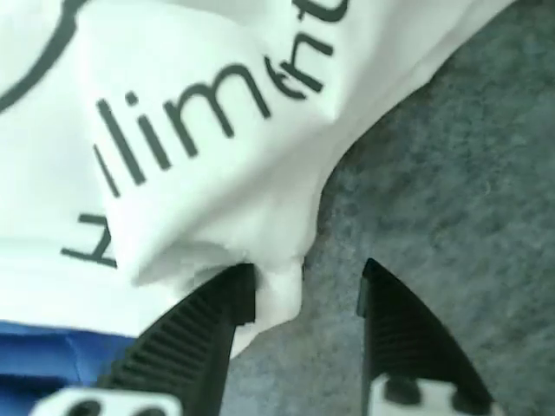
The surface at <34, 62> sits 8.0 cm from the camera.
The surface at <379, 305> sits 10.8 cm from the camera.
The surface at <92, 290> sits 10.9 cm from the camera.
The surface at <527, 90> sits 11.6 cm from the camera.
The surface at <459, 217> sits 13.4 cm from the camera.
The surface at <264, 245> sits 9.7 cm from the camera.
